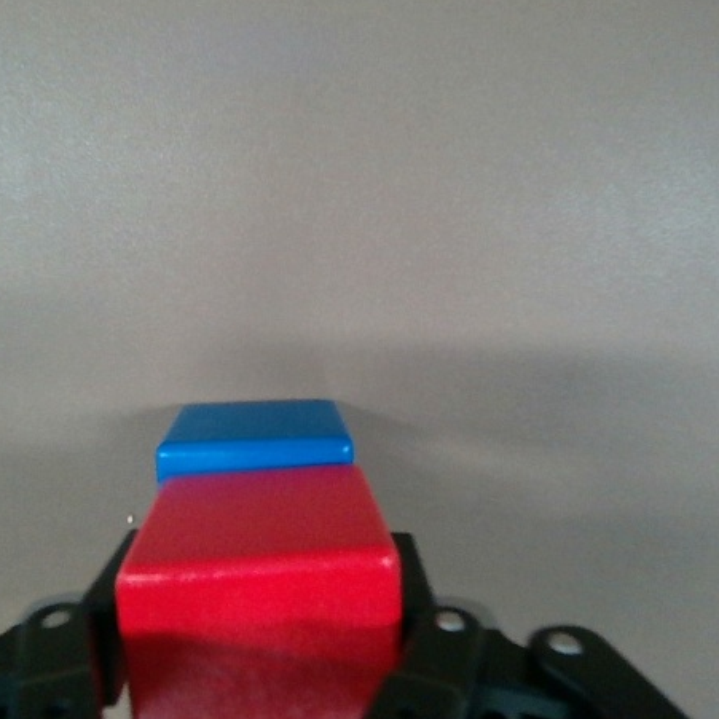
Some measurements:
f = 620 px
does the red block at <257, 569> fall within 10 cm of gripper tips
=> Yes.
